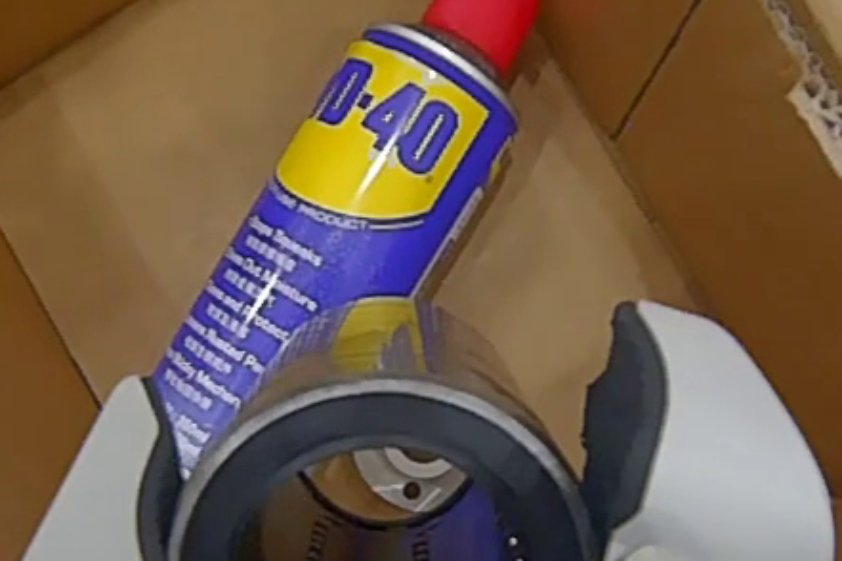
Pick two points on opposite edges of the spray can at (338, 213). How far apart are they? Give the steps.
Real size: about 6.1 cm
Edges: (276, 175), (437, 275)
Size in pixels = sqrt((437 - 276)^2 + (275 - 175)^2) = 190 px
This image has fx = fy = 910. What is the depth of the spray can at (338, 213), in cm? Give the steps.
Distance from the camera = focal length * real size / size in pixels = 910 * 6.1 / 190 = 29.2 cm
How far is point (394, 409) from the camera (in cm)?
10.0
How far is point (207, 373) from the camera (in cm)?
29.0
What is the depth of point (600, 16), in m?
0.274
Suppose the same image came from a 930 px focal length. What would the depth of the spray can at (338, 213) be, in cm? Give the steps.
Distance from the camera = focal length * real size / size in pixels = 930 * 6.1 / 190 = 29.9 cm
